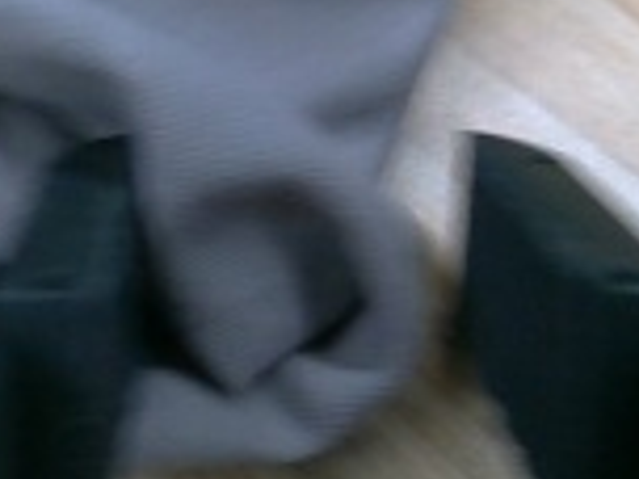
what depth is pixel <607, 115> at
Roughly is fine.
About 0.14m
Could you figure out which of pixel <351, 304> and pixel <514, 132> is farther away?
Pixel <514, 132>
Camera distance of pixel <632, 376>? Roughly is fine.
About 0.07m
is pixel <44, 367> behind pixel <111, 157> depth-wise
No
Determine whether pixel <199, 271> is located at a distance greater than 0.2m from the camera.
No
